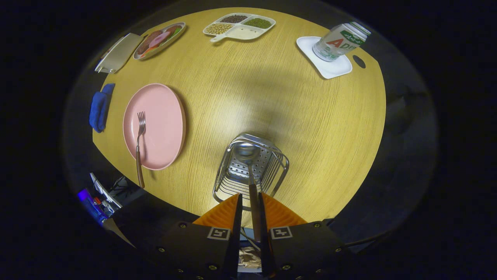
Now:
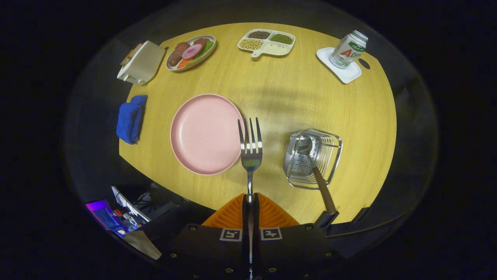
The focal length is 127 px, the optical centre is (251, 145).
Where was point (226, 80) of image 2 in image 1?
[180, 67]
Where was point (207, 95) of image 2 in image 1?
[155, 85]
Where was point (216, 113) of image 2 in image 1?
[162, 105]
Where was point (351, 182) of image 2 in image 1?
[310, 192]
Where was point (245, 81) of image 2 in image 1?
[198, 67]
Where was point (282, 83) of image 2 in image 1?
[239, 70]
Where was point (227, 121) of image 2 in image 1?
[171, 114]
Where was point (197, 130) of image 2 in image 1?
[146, 123]
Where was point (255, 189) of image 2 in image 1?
[200, 189]
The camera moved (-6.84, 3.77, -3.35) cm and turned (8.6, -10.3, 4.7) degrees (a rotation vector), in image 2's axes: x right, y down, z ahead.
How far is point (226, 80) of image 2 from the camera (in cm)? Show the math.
Match in image 1: (180, 67)
Lens distortion: too large to triangulate
Depth by eye ≈ 28.3 cm
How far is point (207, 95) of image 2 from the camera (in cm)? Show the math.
Match in image 1: (155, 85)
Lens distortion: too large to triangulate
Depth by eye ≈ 27.2 cm
